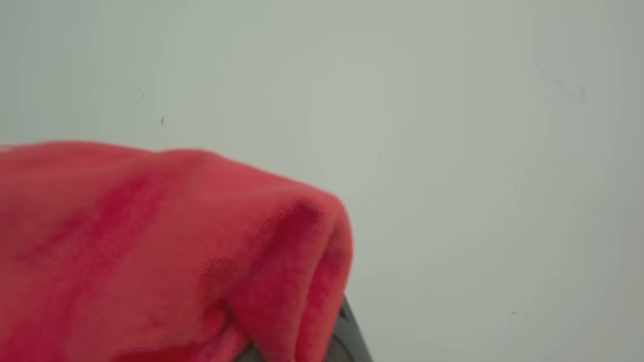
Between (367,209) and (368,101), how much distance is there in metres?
0.124

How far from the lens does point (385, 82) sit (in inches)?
16.16

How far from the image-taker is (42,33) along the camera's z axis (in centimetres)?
36.2

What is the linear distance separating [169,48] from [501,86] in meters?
0.364

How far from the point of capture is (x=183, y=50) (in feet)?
1.251

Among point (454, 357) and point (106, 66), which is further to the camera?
point (454, 357)

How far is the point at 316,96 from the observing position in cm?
40.3

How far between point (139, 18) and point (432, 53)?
300 millimetres

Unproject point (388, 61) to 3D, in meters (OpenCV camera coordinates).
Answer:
(0.068, -0.124, 0.407)

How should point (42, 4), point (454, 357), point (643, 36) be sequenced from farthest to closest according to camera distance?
1. point (454, 357)
2. point (643, 36)
3. point (42, 4)

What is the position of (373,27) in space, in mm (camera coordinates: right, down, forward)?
(51, -155, 398)

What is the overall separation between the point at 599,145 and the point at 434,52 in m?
0.245

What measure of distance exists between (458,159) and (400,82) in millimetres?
122

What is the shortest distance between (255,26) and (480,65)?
9.68 inches

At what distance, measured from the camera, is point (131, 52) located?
0.375 m

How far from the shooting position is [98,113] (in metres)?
0.380

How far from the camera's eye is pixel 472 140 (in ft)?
1.482

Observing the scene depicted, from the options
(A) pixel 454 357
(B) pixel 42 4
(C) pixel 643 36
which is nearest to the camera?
(B) pixel 42 4

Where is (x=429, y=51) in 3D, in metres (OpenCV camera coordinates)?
(0.112, -0.135, 0.409)

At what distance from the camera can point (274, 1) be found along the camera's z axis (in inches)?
15.12

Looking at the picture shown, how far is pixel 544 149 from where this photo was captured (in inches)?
18.13

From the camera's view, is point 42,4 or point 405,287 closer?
point 42,4

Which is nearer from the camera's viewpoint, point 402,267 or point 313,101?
point 313,101
